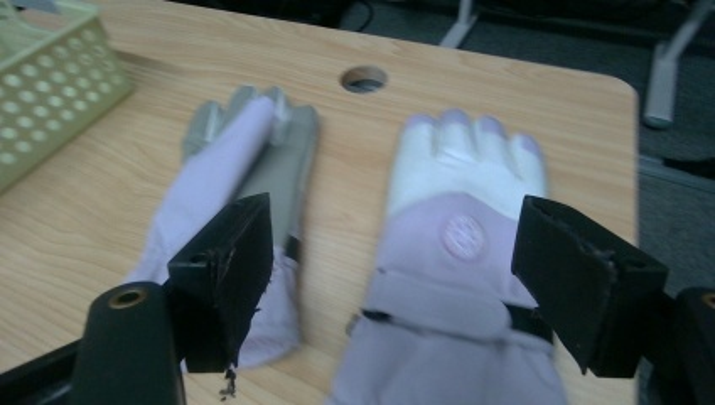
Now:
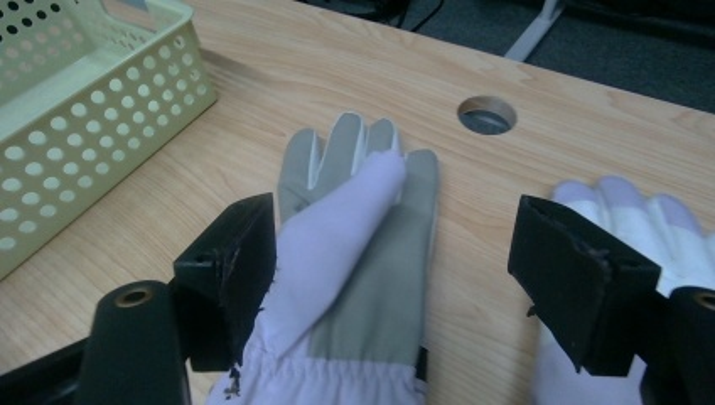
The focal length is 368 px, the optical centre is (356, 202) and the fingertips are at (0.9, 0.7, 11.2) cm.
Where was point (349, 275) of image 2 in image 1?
[234, 193]
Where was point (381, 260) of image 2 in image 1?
[261, 181]
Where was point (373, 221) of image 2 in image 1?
[249, 150]
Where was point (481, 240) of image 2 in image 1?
[352, 167]
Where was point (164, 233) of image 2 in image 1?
[85, 195]
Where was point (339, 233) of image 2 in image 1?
[224, 162]
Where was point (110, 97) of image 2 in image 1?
[25, 81]
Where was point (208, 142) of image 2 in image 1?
[125, 123]
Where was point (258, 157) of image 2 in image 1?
[171, 129]
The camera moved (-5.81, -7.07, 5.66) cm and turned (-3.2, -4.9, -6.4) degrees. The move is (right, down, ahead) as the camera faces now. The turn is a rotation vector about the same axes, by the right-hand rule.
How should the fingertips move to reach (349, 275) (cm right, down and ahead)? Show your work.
Match in image 1: (234, 193)
Lens distortion: small
With the camera's turn undone = (234, 193) rotated by (3.2, 4.9, 6.4) degrees = (270, 161)
Parallax in y = 161 - 275 = -114 px
Pixels from centre = 161 - 202 = -41 px
Depth = (focal length * move down - pixels from centre * move ahead) / parallax = (368 * (-7.07) - (-41) * 5.66) / (-114) = (-2601.76 - (-232.06)) / (-114) = -2369.7 / (-114) = 20.8 cm
Right of the camera = (x - centre x) * depth / focal length = (349 - 356) * 20.8 / 368 = -0.4 cm
Down from the camera = (y - centre y) * depth / focal length = (275 - 202) * 20.8 / 368 = 4.1 cm
From the fingertips = (right, down, depth) - fingertips = (-0.4, 4.1, 20.8) - (0.9, 0.7, 11.2) = (-1.3, 3.4, 9.6) cm
Between the fingers? no
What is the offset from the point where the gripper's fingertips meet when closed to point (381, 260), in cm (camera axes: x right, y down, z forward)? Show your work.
Match in image 1: (261, 181)
Lens distortion: small
With the camera's turn undone = (261, 181) rotated by (3.2, 4.9, 6.4) degrees = (297, 152)
Parallax in y = 152 - 260 = -108 px
Pixels from centre = 152 - 202 = -50 px
Depth = (focal length * move down - pixels from centre * move ahead) / parallax = (368 * (-7.07) - (-50) * 5.66) / (-108) = (-2601.76 - (-283)) / (-108) = -2318.76 / (-108) = 21.5 cm
Right of the camera = (x - centre x) * depth / focal length = (381 - 356) * 21.5 / 368 = 1.5 cm
Down from the camera = (y - centre y) * depth / focal length = (260 - 202) * 21.5 / 368 = 3.4 cm
From the fingertips = (right, down, depth) - fingertips = (1.5, 3.4, 21.5) - (0.9, 0.7, 11.2) = (0.6, 2.7, 10.3) cm
Between the fingers? no
